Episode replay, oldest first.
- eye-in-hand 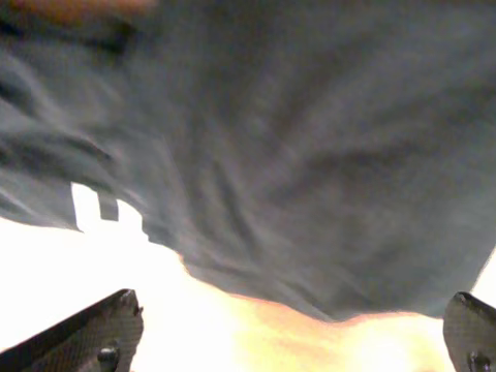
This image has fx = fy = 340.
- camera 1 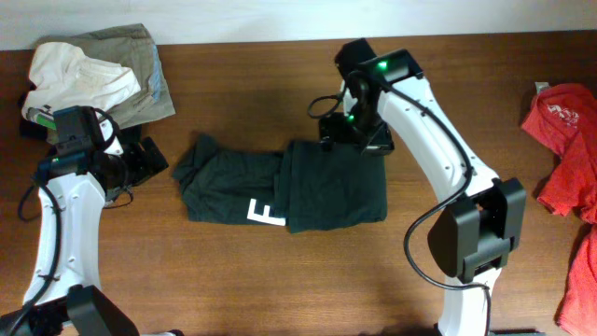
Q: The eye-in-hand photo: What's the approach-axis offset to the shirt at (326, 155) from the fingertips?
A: 14.1 cm
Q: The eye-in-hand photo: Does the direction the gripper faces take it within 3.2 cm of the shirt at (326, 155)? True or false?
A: true
